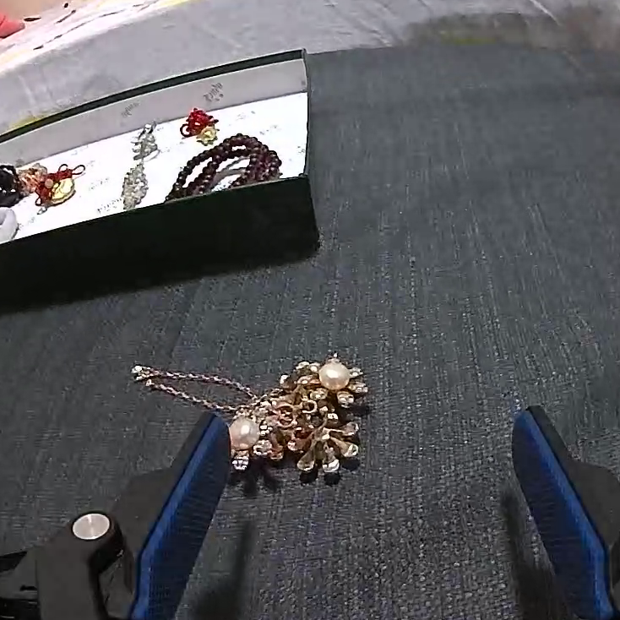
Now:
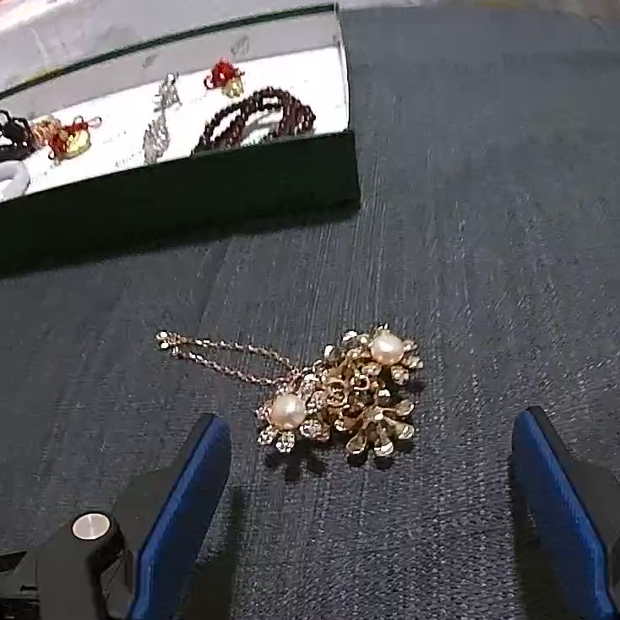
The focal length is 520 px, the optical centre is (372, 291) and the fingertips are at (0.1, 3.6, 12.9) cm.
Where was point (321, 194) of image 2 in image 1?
[283, 237]
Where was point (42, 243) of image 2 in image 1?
[27, 286]
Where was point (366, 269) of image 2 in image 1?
[322, 305]
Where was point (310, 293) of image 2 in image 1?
[270, 328]
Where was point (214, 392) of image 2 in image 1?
[182, 419]
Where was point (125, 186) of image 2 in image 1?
[105, 231]
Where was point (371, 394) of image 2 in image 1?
[320, 417]
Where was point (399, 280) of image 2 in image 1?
[352, 314]
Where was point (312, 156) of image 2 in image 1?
[275, 201]
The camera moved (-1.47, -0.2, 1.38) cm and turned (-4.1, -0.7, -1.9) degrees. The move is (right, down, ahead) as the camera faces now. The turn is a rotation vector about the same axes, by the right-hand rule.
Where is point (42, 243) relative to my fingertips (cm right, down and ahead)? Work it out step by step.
In image 1: (27, 286)
Lens distortion: too large to triangulate
Depth by eye ≈ 20.7 cm
Right of the camera ≈ -15.5 cm
Down from the camera ≈ -2.2 cm
Offset = (right, down, depth) - fingertips = (-15.5, -2.2, 20.7) - (0.1, 3.6, 12.9) = (-15.6, -5.8, 7.8) cm
Between the fingers? no
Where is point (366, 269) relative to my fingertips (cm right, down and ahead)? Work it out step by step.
In image 1: (322, 305)
Lens distortion: small
Corrected for the turn = (322, 305) rotated by (4.1, 0.7, 1.9) degrees = (329, 266)
Parallax in x = 329 - 366 = -37 px
Pixels from centre = 329 - 372 = -43 px
Depth = (focal length * move right - pixels from centre * move ahead) / parallax = (520 * (-1.47) - (-43) * 1.38) / (-37) = (-764.4 - (-59.34)) / (-37) = -705.06 / (-37) = 19.1 cm
Right of the camera = (x - centre x) * depth / focal length = (366 - 372) * 19.1 / 520 = -0.2 cm
Down from the camera = (y - centre y) * depth / focal length = (269 - 291) * 19.1 / 520 = -0.8 cm
Offset = (right, down, depth) - fingertips = (-0.2, -0.8, 19.1) - (0.1, 3.6, 12.9) = (-0.3, -4.4, 6.2) cm
Between the fingers? no
